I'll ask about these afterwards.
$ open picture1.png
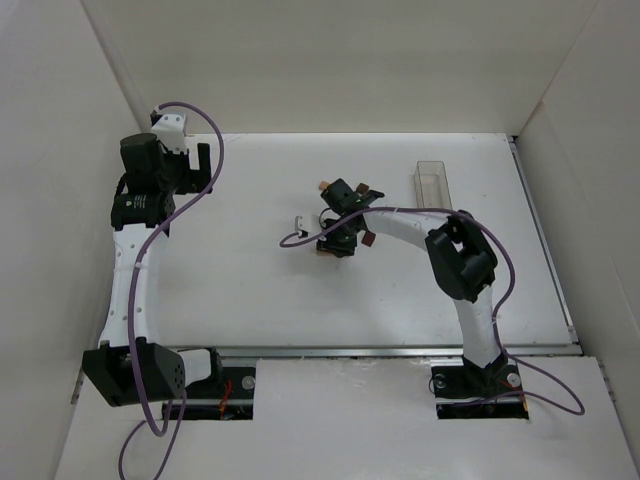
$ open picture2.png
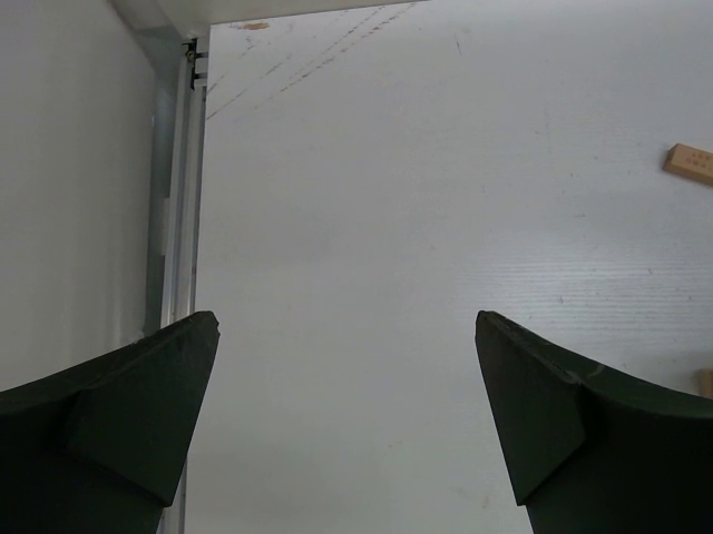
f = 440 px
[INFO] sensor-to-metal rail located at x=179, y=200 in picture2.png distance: 51.3 centimetres
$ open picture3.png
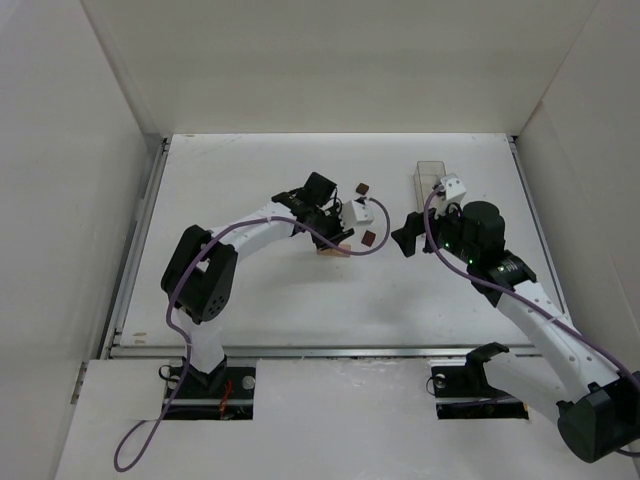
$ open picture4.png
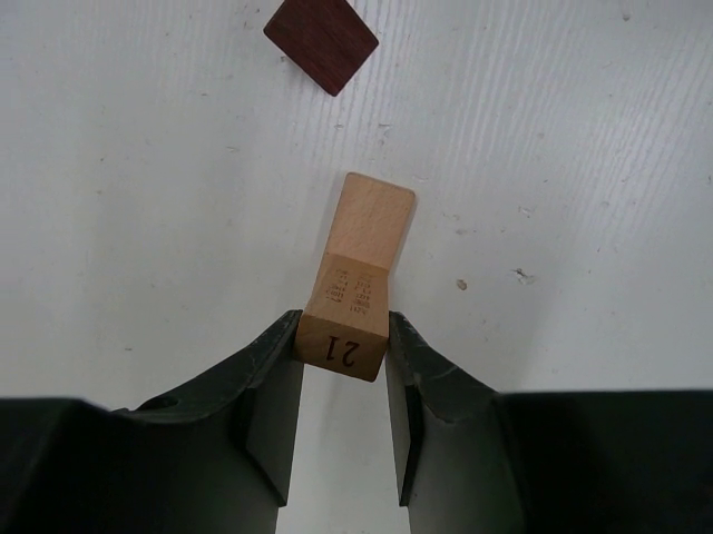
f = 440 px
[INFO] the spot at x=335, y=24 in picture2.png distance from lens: 50.3 centimetres
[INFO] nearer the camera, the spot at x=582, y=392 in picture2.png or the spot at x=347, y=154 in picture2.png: the spot at x=582, y=392 in picture2.png
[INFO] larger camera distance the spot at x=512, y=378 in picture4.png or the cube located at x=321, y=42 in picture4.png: the spot at x=512, y=378 in picture4.png
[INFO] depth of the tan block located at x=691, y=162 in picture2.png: 41.8 centimetres
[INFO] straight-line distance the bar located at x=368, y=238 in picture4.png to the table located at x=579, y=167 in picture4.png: 9.4 centimetres
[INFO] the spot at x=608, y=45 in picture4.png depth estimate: 17.0 centimetres
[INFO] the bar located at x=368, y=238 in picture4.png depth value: 18.6 centimetres
